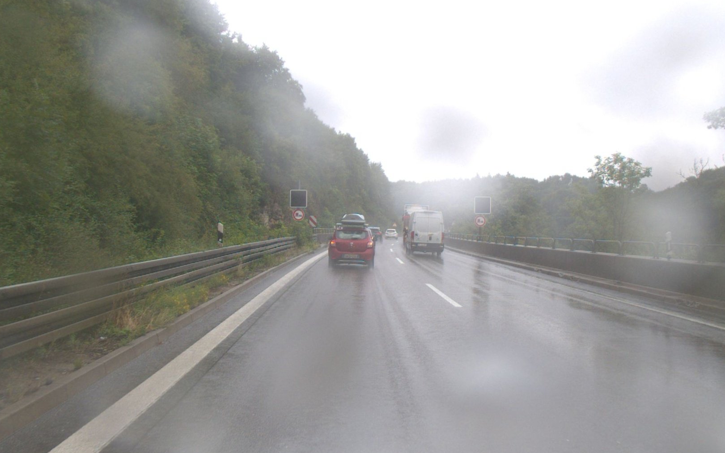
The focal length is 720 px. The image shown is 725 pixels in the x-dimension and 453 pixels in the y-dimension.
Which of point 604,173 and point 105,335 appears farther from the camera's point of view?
point 604,173

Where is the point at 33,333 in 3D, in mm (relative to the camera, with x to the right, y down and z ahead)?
(-3324, 1027, 7347)

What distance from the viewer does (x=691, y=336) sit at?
56.7ft

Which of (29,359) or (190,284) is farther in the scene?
(190,284)

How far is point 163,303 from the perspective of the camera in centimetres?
1090

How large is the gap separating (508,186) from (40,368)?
1680 inches

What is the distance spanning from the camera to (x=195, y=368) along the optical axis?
788 centimetres

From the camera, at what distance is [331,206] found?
4687cm

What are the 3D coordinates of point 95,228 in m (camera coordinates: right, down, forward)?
(-5.42, 0.05, 14.72)

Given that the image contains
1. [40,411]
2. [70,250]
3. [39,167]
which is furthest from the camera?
[70,250]

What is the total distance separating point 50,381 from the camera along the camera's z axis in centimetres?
639

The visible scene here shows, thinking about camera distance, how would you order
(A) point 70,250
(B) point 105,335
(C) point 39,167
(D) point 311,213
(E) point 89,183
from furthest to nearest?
1. (D) point 311,213
2. (E) point 89,183
3. (A) point 70,250
4. (C) point 39,167
5. (B) point 105,335

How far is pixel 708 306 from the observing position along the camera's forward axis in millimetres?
14324

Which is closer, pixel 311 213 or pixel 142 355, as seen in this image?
pixel 142 355

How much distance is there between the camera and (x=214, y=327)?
35.6 feet

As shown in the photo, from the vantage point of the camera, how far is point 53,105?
44.3ft

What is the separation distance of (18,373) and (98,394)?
833 millimetres

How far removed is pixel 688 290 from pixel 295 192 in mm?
32540

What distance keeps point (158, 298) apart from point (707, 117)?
3255 cm

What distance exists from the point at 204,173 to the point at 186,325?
21736mm

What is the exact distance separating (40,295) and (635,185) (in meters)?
38.5

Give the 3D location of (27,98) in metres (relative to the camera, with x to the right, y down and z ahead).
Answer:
(-5.96, -2.17, 12.92)

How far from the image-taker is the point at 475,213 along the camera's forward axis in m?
48.0
